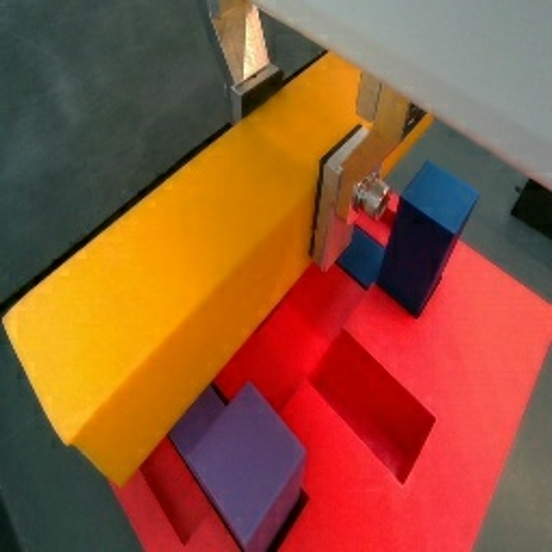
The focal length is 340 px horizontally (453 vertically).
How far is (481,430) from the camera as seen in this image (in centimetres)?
17.3

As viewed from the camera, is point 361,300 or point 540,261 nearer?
point 361,300

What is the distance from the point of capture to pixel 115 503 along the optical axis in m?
0.209

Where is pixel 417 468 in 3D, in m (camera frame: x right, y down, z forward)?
(0.073, 0.071, 0.166)

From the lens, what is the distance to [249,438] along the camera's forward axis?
0.395 feet

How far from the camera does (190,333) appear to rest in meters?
0.096

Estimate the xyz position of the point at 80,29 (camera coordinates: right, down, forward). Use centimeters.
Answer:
(-17.0, -16.8, 30.0)

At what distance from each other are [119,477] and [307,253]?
0.280ft

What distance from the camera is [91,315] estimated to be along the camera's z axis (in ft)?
0.297

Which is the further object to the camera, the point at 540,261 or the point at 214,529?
the point at 540,261

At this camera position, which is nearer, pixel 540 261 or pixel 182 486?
pixel 182 486

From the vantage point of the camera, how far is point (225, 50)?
119 millimetres

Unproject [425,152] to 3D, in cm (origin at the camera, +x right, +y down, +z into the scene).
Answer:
(16.9, -10.2, 36.2)

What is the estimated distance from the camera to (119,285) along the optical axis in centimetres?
9.5

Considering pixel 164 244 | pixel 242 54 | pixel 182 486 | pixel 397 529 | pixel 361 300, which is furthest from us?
pixel 361 300

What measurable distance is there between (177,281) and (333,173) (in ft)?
0.173

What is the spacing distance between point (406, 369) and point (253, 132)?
5.20 inches

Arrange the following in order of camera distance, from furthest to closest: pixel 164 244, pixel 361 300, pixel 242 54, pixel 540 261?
1. pixel 540 261
2. pixel 361 300
3. pixel 242 54
4. pixel 164 244

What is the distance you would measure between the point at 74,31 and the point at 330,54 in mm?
266

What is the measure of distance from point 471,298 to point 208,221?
18.0 centimetres

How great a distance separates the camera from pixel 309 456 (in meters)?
0.170

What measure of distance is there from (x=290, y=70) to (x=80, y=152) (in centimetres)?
25.6

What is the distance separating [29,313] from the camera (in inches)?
3.56
